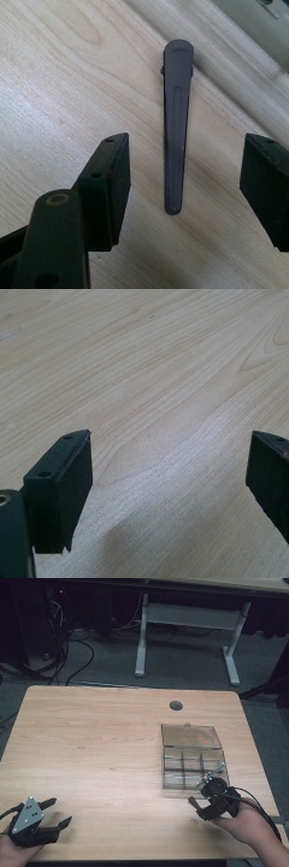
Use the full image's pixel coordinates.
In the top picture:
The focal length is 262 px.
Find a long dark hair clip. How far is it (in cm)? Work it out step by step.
Location: (176, 120)
Opposite edges: (166, 209), (179, 40)
Size in the image = sqrt((179 - 166)^2 + (209 - 40)^2) = 169 px
True size: about 7.6 cm
Depth = focal length * true size / size in the image = 262 * 7.6 / 169 = 11.8 cm
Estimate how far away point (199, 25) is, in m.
0.120
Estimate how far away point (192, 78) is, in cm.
12.2
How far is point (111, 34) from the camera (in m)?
0.120
